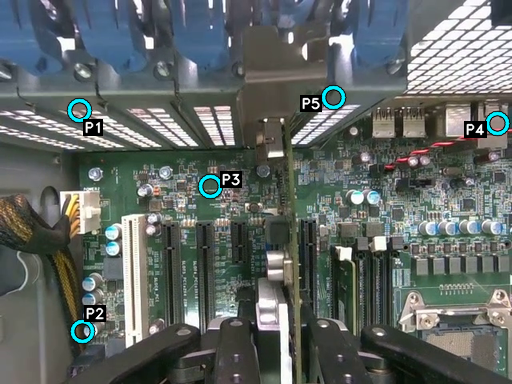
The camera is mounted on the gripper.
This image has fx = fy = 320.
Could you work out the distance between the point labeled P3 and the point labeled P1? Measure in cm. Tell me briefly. Straight line: 10.2 centimeters.
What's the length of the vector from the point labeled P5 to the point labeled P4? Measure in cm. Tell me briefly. It comes to 13.3 centimeters.
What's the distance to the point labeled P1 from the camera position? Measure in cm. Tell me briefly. Approximately 9.5 centimeters.
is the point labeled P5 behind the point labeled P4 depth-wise nope
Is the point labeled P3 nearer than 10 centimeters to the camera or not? nope
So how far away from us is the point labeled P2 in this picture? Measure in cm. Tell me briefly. Roughly 18.5 centimeters.
